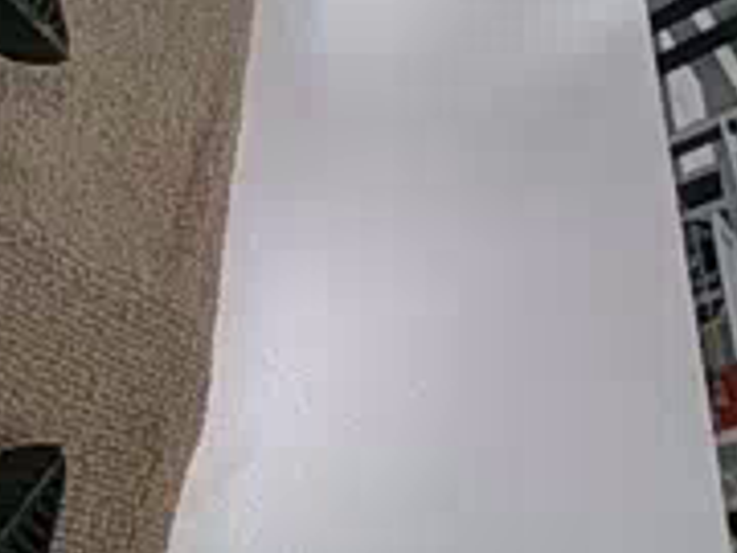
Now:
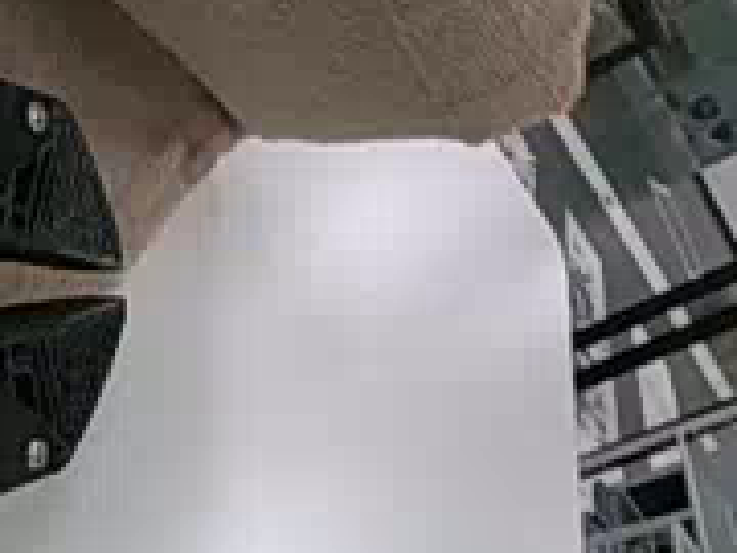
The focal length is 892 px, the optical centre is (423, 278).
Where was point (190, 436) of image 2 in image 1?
[403, 18]
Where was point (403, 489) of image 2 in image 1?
[545, 89]
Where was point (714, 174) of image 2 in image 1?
out of view
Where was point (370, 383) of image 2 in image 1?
[509, 2]
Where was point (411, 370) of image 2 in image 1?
out of view
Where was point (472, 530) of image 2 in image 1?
[596, 132]
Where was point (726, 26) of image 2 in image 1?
out of view
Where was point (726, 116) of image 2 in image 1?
out of view
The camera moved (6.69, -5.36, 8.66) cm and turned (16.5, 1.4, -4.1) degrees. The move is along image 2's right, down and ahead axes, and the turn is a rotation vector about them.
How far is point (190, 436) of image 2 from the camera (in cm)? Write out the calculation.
In image 1: (403, 18)
Lens distortion: small
Without the rotation = (403, 18) rotated by (-16.5, -1.4, 4.1) degrees = (391, 280)
Parallax in x = 391 - 190 = 201 px
Pixels from centre = 391 - 423 = -32 px
Depth = (focal length * move right - pixels from centre * move ahead) / parallax = (892 * 6.69 - (-32) * 8.66) / 201 = (5967.48 - (-277.12)) / 201 = 6244.6 / 201 = 31.1 cm
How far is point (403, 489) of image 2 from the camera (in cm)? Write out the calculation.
In image 1: (545, 89)
Lens distortion: small
Without the rotation = (545, 89) rotated by (-16.5, -1.4, 4.1) degrees = (525, 357)
Parallax in y = 357 - 489 = -132 px
Pixels from centre = 357 - 278 = 79 px
Depth = (focal length * move down - pixels from centre * move ahead) / parallax = (892 * (-5.36) - 79 * 8.66) / (-132) = (-4781.12 - 684.14) / (-132) = -5465.26 / (-132) = 41.4 cm
